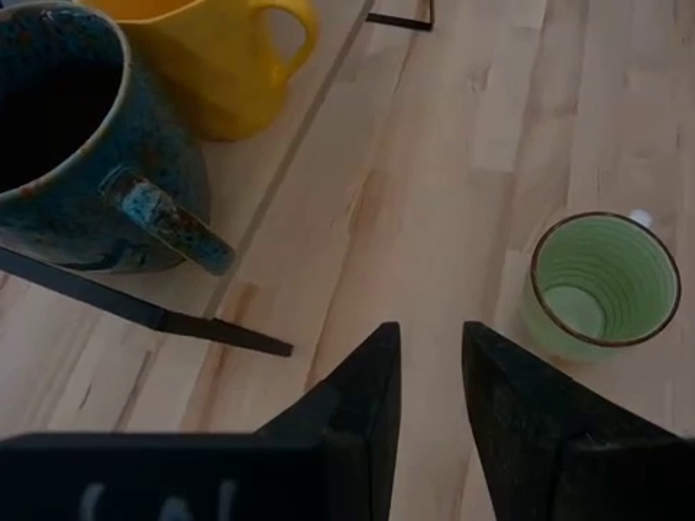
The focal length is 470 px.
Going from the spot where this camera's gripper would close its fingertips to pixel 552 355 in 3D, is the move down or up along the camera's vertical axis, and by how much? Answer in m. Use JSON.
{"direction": "down", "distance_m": 0.055}

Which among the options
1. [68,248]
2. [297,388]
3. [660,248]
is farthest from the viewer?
[297,388]

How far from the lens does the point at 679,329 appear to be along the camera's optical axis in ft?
1.139

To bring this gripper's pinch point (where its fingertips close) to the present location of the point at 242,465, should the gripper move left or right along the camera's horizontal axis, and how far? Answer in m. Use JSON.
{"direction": "left", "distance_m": 0.029}

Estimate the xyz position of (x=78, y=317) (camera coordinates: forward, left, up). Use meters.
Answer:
(0.444, 0.240, -0.052)

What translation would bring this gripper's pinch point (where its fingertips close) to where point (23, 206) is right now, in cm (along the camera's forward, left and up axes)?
(6.4, 13.1, 3.9)

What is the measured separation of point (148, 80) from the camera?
20.3cm

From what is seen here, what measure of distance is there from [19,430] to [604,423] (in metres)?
0.480

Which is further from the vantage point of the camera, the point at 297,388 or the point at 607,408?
the point at 297,388

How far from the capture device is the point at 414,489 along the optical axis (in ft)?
1.112

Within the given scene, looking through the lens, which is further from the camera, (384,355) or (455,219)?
(455,219)

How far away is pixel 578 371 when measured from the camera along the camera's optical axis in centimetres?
34.9

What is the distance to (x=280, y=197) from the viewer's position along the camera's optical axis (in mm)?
460

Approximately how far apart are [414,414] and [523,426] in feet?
1.011

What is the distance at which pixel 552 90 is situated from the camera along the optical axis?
456 mm

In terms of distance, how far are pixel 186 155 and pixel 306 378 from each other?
0.717 ft

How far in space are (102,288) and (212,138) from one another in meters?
0.117

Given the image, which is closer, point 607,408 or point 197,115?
point 607,408

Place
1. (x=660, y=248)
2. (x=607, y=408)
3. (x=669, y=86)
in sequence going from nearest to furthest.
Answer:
1. (x=607, y=408)
2. (x=660, y=248)
3. (x=669, y=86)

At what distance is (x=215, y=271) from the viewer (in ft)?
0.664

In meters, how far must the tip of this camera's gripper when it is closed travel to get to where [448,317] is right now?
0.286

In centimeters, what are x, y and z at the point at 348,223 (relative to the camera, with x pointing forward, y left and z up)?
(43.6, -0.2, 3.4)

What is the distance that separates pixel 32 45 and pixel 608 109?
453 mm

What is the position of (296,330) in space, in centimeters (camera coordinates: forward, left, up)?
(40.4, 4.3, -6.0)

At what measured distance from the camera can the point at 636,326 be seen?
0.936ft

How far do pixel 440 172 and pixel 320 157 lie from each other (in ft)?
0.394

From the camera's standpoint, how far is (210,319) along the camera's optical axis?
27.3 centimetres
